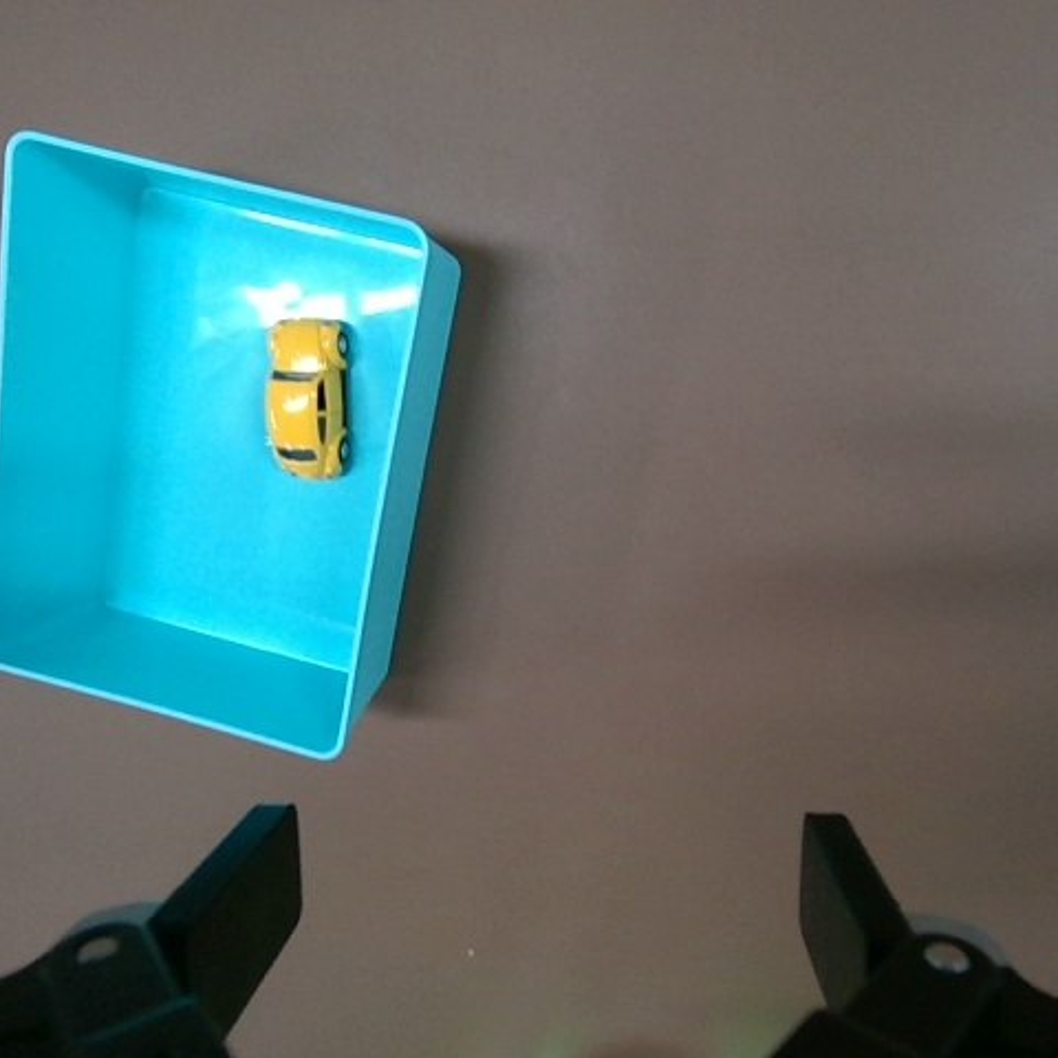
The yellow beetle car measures 5 centimetres across.
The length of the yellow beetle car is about 10 centimetres.
